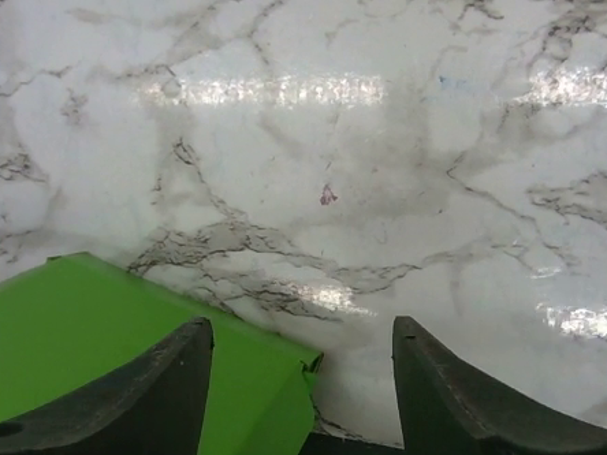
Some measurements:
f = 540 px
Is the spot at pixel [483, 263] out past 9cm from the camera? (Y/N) Y
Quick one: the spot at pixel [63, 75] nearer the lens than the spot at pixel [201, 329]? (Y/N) N
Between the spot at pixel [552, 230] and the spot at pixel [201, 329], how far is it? 14.0cm
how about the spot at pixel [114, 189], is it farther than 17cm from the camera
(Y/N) Y
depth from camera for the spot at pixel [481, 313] 21.3cm
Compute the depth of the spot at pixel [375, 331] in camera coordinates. 22.7cm
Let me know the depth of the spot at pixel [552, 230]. 20.2cm
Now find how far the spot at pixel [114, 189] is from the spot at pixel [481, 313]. 17.6cm
